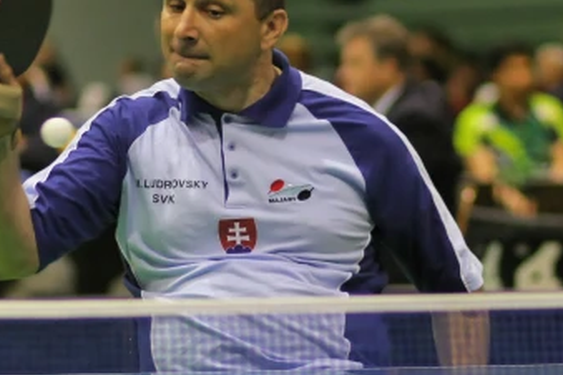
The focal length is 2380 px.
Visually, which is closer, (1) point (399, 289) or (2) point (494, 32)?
(1) point (399, 289)

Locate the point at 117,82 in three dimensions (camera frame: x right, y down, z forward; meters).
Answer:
(-2.03, -1.30, 29.26)

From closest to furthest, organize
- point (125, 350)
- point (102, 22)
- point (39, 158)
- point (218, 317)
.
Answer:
point (218, 317)
point (125, 350)
point (39, 158)
point (102, 22)

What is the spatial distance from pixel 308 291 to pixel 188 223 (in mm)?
234

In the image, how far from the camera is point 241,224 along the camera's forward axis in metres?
4.03

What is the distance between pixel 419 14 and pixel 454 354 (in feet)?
64.1

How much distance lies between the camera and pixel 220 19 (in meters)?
4.02

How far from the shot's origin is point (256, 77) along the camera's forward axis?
4150 millimetres

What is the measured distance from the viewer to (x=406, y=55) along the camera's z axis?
28.1ft

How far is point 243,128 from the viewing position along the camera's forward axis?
13.5ft

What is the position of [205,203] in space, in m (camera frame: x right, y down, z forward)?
(-0.13, 0.03, 4.03)

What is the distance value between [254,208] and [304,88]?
0.28m

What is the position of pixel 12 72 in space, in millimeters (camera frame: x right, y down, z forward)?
(-395, -170, 3486)

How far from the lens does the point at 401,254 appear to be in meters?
4.22

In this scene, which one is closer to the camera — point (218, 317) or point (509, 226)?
point (218, 317)

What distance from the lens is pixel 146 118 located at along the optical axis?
4153 mm

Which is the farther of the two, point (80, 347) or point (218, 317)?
point (80, 347)

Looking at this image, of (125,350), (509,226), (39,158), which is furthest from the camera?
(39,158)

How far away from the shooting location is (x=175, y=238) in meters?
4.03

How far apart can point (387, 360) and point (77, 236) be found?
24.1 inches

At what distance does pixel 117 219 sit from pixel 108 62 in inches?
987

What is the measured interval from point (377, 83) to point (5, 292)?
194 inches

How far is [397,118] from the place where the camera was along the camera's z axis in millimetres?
8394
